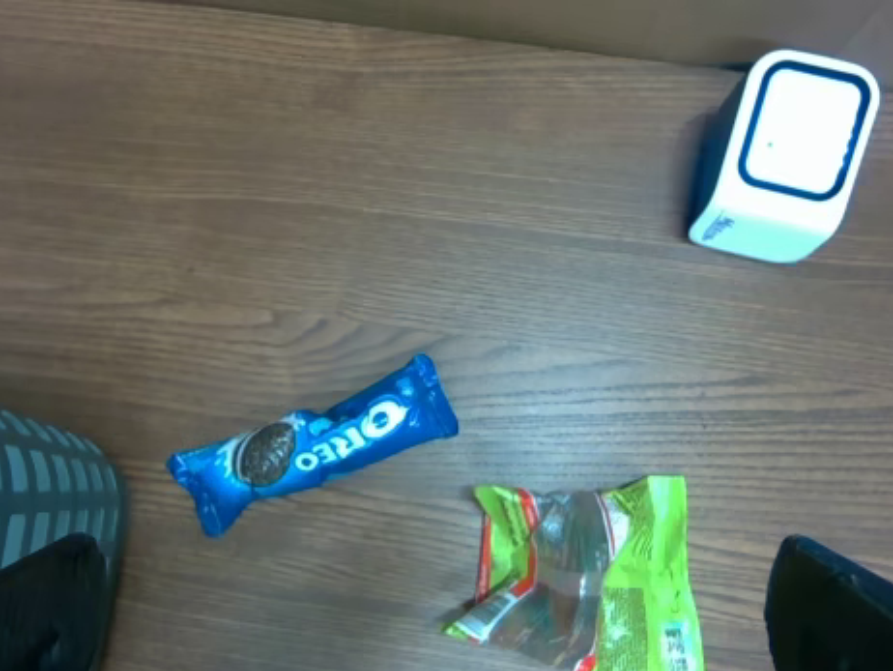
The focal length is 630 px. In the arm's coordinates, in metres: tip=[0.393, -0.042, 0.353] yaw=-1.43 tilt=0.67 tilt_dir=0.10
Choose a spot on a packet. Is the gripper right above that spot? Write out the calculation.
Packet: at (586, 606)
Going straight down, the gripper lands at: (409, 506)
Offset right in the picture ~ 0.110 m
Offset up in the picture ~ -0.058 m
Picture right, in the arm's axes = (cos(yaw), sin(yaw)) = (cos(-1.43), sin(-1.43)) = (0.140, -0.990)
Picture up, in the arm's axes = (-sin(yaw), cos(yaw)) = (0.990, 0.140)
Move = offset right * picture right + offset up * picture up = 0.110 * (0.140, -0.990) + (-0.058) * (0.990, 0.140) = (-0.042, -0.117) m
Goal = tip + move = (0.393, -0.042) + (-0.042, -0.117) = (0.351, -0.159) m
Length of the move = sqrt((-0.042)**2 + (-0.117)**2) = 0.124 m
Lined up (within 0.02 m)? 0.124 >= 0.02, so no
